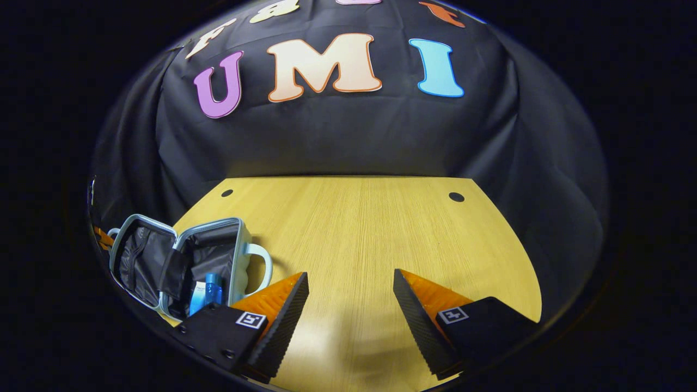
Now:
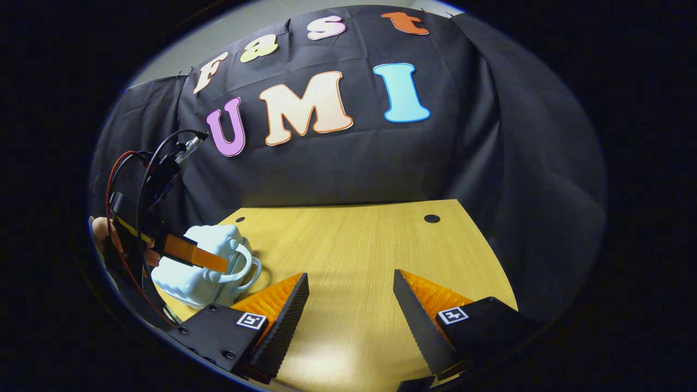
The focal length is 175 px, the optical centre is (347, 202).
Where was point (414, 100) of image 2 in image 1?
[450, 78]
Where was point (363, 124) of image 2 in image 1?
[392, 90]
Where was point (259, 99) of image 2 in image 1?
[266, 53]
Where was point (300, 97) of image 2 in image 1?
[321, 52]
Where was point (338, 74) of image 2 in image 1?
[369, 37]
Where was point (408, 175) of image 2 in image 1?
[432, 149]
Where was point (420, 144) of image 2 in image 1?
[448, 120]
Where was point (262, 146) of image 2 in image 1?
[262, 103]
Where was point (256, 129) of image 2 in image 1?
[257, 84]
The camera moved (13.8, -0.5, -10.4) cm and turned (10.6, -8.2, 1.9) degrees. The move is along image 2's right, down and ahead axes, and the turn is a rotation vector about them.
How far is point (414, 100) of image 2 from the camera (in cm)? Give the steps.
Same point in image 1: (450, 78)
Lens distortion: too large to triangulate
Depth ≈ 49.3 cm
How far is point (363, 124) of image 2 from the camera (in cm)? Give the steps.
Same point in image 1: (392, 90)
Lens distortion: too large to triangulate
Depth ≈ 56.9 cm
